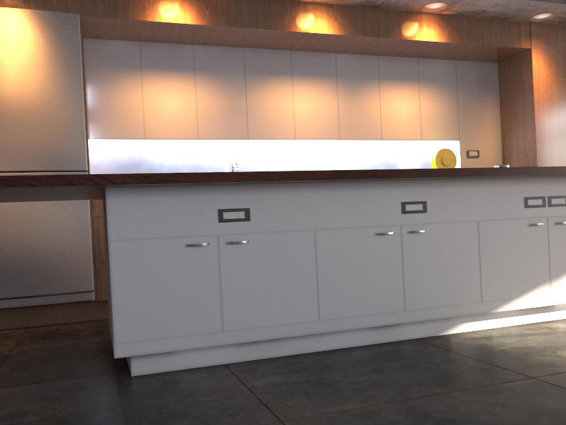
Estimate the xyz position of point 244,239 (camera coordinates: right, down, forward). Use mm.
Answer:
(-195, 136, 2979)

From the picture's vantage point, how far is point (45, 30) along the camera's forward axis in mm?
4673

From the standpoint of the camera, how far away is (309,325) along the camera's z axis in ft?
10.1

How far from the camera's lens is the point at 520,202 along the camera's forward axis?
3.50 metres

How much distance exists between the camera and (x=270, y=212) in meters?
3.02

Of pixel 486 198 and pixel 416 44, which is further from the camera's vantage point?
pixel 416 44

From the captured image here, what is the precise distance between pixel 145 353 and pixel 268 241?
31.8 inches

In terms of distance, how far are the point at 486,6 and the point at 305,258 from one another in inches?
153

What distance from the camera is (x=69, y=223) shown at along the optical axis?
184 inches

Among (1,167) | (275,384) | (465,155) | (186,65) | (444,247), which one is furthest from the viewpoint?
(465,155)

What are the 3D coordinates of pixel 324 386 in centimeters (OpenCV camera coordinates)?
(18, 74, 245)

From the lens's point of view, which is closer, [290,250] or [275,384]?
[275,384]

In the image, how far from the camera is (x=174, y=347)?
2858 millimetres

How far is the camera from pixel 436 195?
3.33 metres

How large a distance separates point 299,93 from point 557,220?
10.1 feet

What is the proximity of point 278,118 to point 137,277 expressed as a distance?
3.35 m

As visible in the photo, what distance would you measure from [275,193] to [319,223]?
0.94ft

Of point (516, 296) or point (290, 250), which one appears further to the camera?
point (516, 296)

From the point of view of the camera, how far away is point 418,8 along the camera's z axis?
5650 mm

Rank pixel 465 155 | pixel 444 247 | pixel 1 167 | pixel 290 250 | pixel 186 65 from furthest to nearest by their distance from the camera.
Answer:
pixel 465 155, pixel 186 65, pixel 1 167, pixel 444 247, pixel 290 250

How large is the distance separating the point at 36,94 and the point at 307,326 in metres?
2.96

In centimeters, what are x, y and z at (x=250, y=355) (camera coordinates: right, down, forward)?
(-16, 74, 303)

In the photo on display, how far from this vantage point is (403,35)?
5.70 meters
